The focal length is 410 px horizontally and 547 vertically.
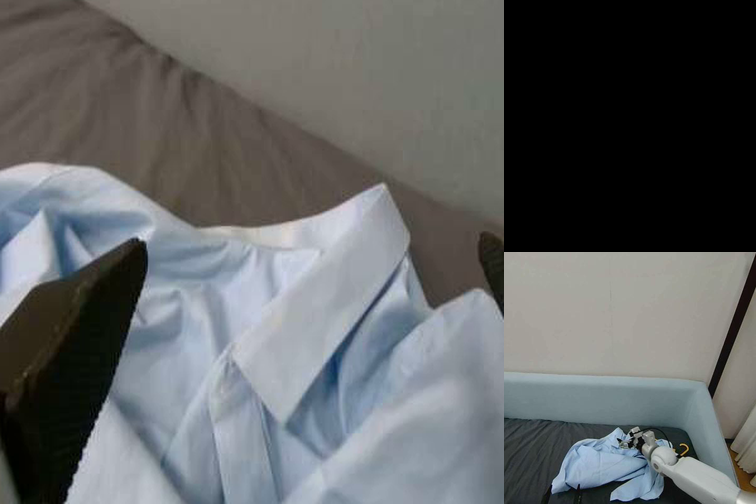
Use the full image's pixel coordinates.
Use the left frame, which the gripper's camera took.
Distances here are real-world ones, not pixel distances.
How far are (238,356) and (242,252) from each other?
0.095 meters

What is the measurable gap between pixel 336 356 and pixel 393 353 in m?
0.037

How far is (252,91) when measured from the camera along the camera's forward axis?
524 mm

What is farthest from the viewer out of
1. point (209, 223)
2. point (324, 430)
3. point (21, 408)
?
point (209, 223)

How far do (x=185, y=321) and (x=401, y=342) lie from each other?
15.1 centimetres

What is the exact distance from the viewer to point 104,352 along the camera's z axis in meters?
0.096

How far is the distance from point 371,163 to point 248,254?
0.198 meters

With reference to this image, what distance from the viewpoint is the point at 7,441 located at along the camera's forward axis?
0.236ft

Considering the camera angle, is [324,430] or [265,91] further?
[265,91]

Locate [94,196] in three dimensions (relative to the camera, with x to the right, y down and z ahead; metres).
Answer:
(-0.123, -0.033, 0.330)

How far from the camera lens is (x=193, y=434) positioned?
24.5 cm

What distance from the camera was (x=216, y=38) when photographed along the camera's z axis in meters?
0.522

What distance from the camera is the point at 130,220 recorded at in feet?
1.046

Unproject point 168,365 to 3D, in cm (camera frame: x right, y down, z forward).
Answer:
(-5.7, 5.8, 28.6)

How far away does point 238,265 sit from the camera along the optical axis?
327 mm

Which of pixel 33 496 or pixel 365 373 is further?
pixel 365 373

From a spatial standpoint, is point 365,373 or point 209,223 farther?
point 209,223

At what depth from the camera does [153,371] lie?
0.281 metres

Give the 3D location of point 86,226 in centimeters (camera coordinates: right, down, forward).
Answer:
(-12.8, -1.5, 32.8)

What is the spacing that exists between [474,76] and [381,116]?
96 millimetres

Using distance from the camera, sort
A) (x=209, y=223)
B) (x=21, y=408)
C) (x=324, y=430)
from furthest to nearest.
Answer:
(x=209, y=223)
(x=324, y=430)
(x=21, y=408)

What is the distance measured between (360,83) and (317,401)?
0.269 metres

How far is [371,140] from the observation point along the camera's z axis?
439 millimetres
